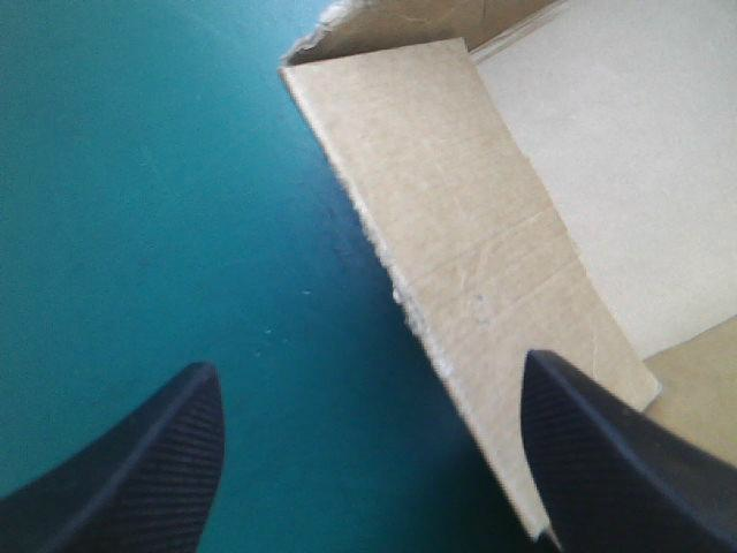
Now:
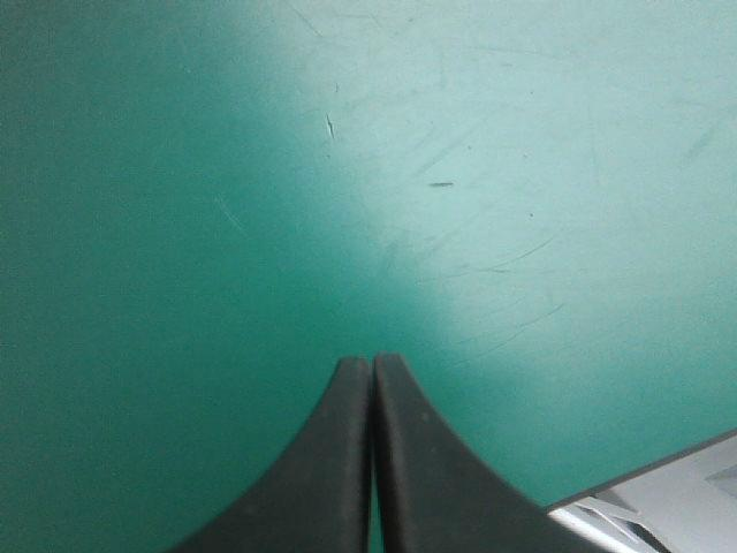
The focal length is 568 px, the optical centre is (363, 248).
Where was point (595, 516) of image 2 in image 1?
out of view
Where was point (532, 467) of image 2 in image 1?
out of view
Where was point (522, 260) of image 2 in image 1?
out of view
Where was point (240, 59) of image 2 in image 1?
out of view
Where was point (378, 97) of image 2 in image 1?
out of view
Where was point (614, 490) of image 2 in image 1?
out of view
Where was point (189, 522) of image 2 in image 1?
out of view
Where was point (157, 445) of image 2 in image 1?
out of view
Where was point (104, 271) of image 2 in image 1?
out of view
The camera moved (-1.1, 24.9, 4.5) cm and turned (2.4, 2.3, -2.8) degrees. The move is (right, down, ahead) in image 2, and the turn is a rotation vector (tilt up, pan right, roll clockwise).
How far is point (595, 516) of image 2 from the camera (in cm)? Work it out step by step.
Match in image 1: out of view, so can't triangulate
Depth by eye ~ 21.2 cm
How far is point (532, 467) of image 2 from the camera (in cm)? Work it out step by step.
Match in image 1: out of view, so can't triangulate
Depth by eye ~ 21.5 cm
